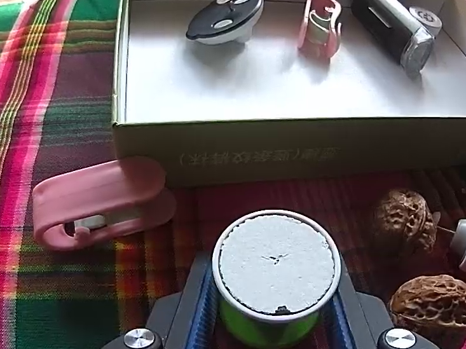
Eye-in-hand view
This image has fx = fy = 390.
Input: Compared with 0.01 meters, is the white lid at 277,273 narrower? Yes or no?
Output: No.
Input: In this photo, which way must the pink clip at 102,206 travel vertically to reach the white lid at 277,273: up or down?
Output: Down.
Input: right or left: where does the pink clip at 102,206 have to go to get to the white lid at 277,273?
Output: Right.
